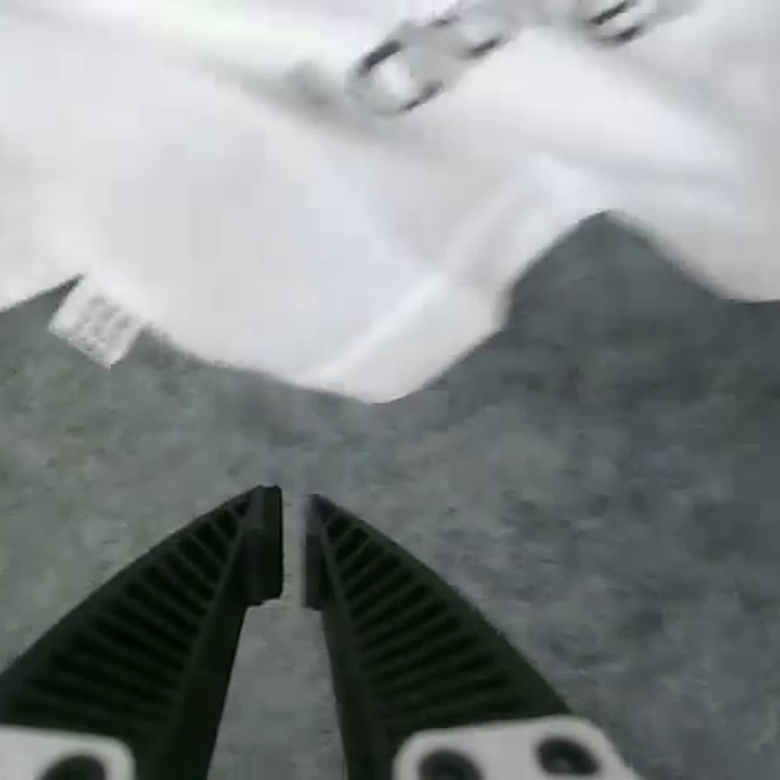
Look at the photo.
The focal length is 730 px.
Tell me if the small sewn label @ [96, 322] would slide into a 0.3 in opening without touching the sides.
no
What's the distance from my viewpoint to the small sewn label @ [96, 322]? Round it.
18 cm
